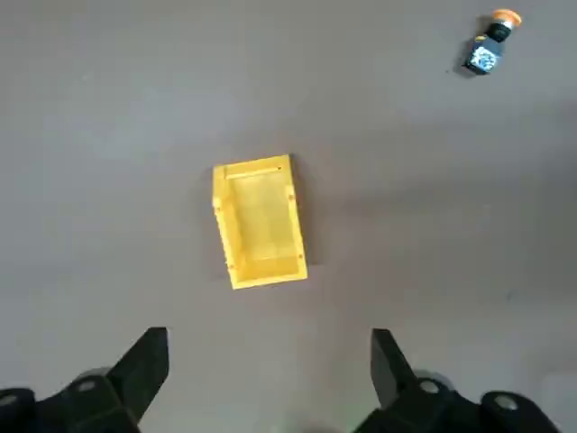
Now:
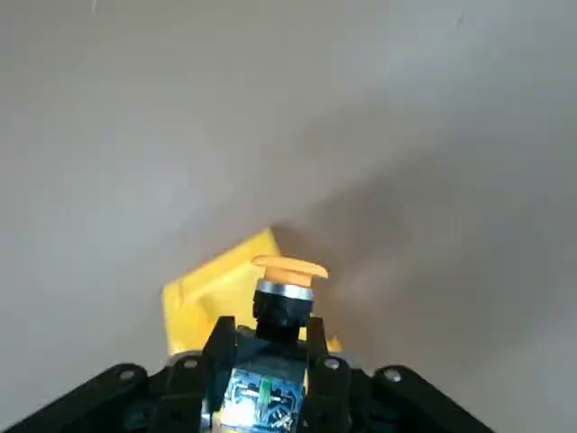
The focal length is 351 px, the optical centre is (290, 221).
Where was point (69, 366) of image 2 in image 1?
[126, 210]
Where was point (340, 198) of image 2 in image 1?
[326, 162]
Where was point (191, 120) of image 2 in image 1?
[253, 84]
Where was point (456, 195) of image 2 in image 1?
[395, 184]
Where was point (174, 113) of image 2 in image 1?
[244, 76]
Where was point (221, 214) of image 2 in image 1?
[251, 147]
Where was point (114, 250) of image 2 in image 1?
[178, 147]
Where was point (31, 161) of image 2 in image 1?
[146, 74]
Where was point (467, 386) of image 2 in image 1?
[363, 303]
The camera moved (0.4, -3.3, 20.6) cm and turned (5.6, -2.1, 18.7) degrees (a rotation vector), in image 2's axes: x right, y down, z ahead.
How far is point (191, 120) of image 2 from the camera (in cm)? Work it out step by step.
Match in image 1: (253, 84)
Lens distortion: small
Without the rotation = (253, 84) rotated by (-5.6, 2.1, -18.7) degrees = (232, 138)
Parallax in x = 232 - 191 = 41 px
Pixels from centre = 232 - 290 = -58 px
Depth = (focal length · move right - pixels from centre · move ahead) / parallax = (351 · 0.4 - (-58) · 20.6) / 41 = (140.4 - (-1194.8)) / 41 = 1335.2 / 41 = 32.6 cm
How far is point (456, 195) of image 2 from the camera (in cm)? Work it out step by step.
Match in image 1: (395, 184)
Lens distortion: small
Without the rotation = (395, 184) rotated by (-5.6, 2.1, -18.7) degrees = (396, 184)
Parallax in x = 396 - 456 = -60 px
Pixels from centre = 396 - 290 = 106 px
Depth = (focal length · move right - pixels from centre · move ahead) / parallax = (351 · 0.4 - 106 · 20.6) / (-60) = (140.4 - 2183.6) / (-60) = -2043.2 / (-60) = 34.1 cm
